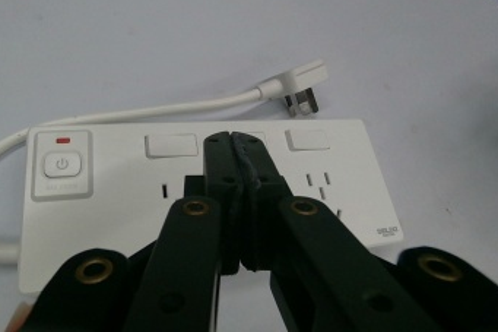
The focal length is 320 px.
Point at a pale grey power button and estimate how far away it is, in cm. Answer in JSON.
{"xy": [60, 163], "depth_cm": 16.3}
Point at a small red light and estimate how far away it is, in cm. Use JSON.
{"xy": [64, 141], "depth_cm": 16.9}
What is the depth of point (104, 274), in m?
0.059
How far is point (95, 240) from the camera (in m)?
0.155
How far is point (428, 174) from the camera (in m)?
0.248
